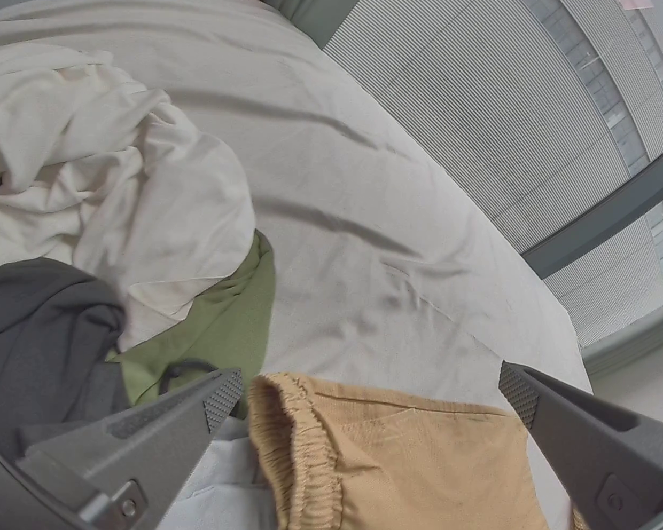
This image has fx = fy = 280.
the spot at (557,92)/the spot at (457,278) farther from lens ... spot at (557,92)
point-to-point distance the spot at (275,139)–the spot at (242,439) (cm) ... 34.4
the spot at (141,160) depth estimate (cm) ... 16.1
greater camera distance (the spot at (598,167), the spot at (242,439)) ... spot at (598,167)
the spot at (275,139) camera depth (cm) ... 35.6
the spot at (189,242) range from camera (cm) ... 17.8
